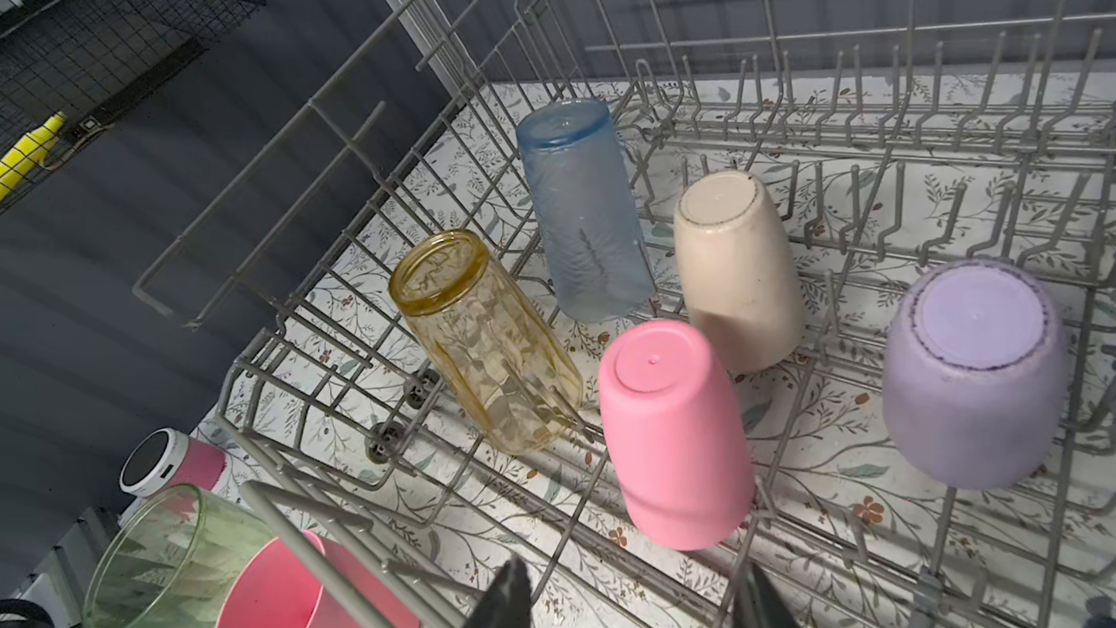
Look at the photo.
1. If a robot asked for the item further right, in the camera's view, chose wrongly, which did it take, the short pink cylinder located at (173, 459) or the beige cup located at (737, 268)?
The short pink cylinder.
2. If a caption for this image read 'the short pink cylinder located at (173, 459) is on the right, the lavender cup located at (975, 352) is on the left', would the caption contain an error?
Yes.
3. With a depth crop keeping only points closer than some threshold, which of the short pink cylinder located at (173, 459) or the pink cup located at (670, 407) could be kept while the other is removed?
The pink cup.
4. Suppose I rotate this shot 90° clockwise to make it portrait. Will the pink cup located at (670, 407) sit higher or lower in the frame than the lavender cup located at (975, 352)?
Higher.
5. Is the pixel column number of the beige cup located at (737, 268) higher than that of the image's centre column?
Yes.
